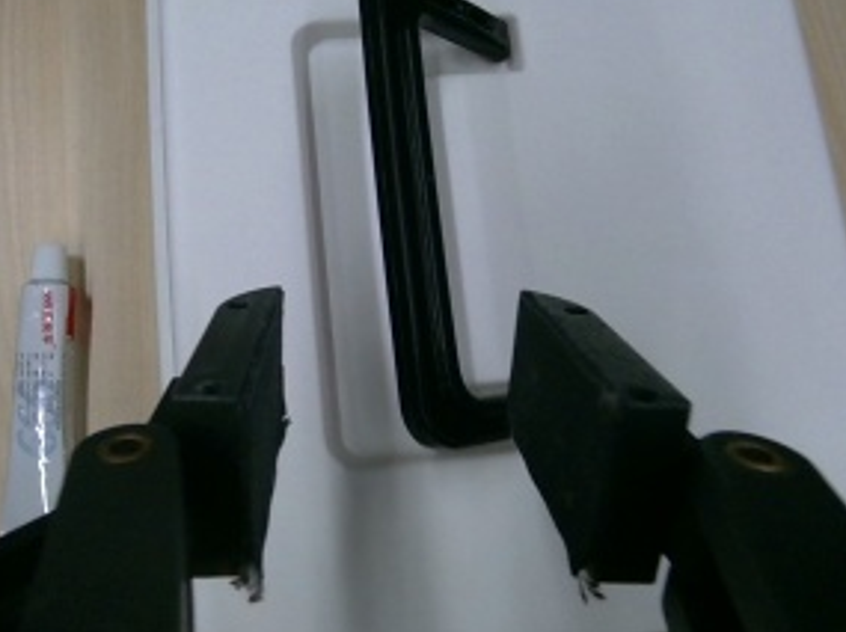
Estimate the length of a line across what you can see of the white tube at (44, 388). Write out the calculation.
Actual size ≈ 2.2 cm
Edge pixels: (16, 386), (72, 390)
Apparent size = sqrt((72 - 16)^2 + (390 - 386)^2) = 56 px
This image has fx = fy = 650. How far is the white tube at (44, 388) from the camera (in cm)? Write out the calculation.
Distance from the camera = focal length * actual size / apparent size = 650 * 2.2 / 56 = 25.5 cm
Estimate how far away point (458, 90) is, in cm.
16.3
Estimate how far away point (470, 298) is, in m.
0.154
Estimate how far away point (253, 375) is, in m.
0.079
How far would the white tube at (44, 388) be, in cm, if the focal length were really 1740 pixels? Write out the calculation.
Distance from the camera = focal length * actual size / apparent size = 1740 * 2.2 / 56 = 68.4 cm
